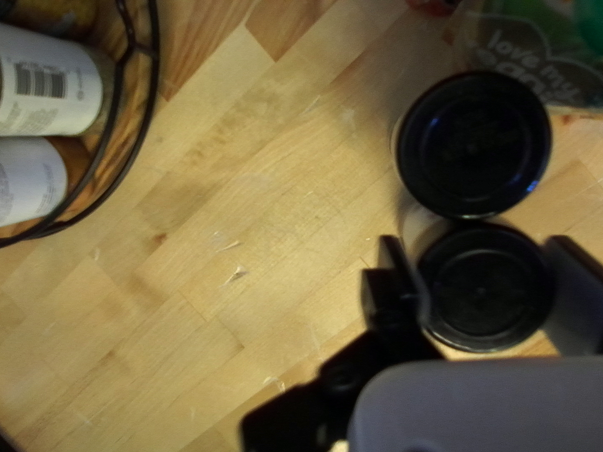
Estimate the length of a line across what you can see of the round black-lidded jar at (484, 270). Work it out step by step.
Physical size ≈ 4.3 cm
Edges: (476, 223), (499, 350)
Apparent size = √((499 − 476)² + (350 − 223)²) = 129 px
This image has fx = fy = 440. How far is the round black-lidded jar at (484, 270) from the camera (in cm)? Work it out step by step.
Distance from the camera = focal length × physical size ÷ apparent size = 440 × 4.3 ÷ 129 = 14.7 cm
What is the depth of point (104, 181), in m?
0.250
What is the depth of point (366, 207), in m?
0.247
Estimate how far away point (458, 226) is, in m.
0.144
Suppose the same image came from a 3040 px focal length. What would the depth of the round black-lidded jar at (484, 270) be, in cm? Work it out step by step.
Distance from the camera = focal length × physical size ÷ apparent size = 3040 × 4.3 ÷ 129 = 101.3 cm
